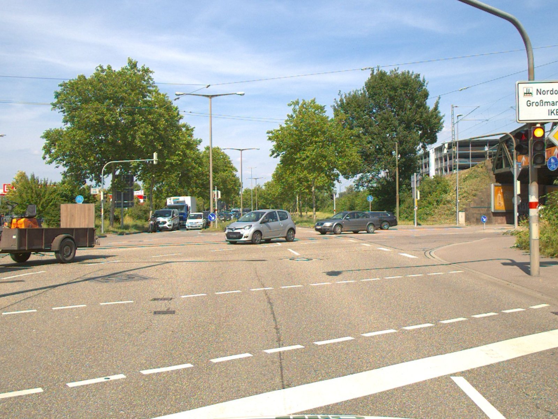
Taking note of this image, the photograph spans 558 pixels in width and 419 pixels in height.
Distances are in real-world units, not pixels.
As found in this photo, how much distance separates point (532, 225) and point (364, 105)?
1918 inches

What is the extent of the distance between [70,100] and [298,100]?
2416 centimetres

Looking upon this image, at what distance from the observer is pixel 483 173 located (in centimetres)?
6006

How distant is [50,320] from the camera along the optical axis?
306 inches

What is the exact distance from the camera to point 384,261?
1612cm

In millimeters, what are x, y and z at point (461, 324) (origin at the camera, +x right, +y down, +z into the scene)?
(2410, 1441, 7374)

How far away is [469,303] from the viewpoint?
351 inches

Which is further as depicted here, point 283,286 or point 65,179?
point 65,179

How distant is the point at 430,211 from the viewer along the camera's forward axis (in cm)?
5787

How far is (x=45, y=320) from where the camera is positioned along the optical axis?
768 centimetres

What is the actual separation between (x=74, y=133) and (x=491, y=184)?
4060cm

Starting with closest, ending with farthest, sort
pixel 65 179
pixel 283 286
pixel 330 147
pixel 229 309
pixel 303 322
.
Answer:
pixel 303 322, pixel 229 309, pixel 283 286, pixel 65 179, pixel 330 147

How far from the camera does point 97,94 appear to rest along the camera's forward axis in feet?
151

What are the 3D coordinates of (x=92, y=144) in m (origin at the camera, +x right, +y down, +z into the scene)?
(-14.89, -4.98, 45.34)

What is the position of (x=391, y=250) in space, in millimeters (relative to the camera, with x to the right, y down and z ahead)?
(3974, 1393, 19899)

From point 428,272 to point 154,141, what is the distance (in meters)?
38.3

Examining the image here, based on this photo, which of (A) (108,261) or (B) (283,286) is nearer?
(B) (283,286)

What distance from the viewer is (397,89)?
208 ft

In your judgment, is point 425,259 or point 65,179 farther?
point 65,179

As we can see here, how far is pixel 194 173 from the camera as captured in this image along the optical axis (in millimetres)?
76267

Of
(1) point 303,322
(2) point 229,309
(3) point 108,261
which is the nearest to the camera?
(1) point 303,322

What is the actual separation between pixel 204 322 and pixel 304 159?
5635 centimetres

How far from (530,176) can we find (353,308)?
60.6m
